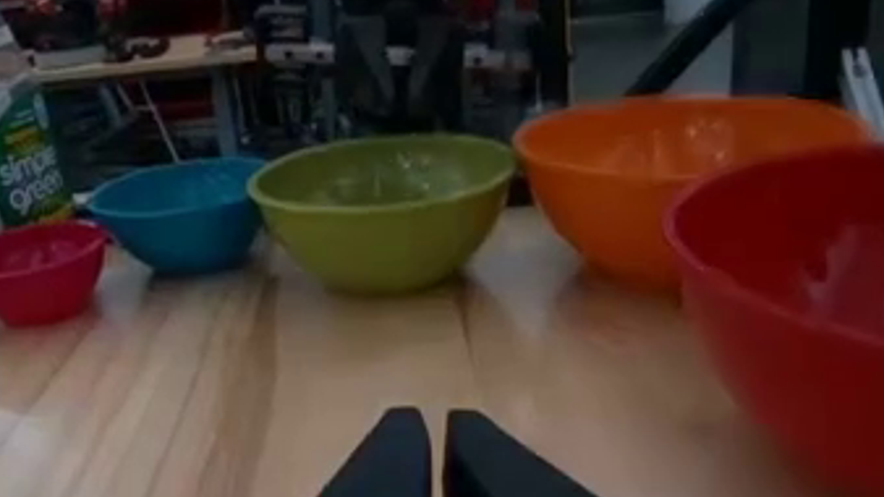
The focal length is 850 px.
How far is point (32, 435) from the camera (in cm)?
47.4
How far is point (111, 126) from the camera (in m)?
3.541
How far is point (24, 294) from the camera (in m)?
0.581
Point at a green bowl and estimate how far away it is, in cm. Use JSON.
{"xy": [406, 231], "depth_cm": 55.3}
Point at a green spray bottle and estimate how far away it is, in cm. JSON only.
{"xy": [6, 163], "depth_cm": 66.3}
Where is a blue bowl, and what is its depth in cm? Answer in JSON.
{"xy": [179, 215], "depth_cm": 64.2}
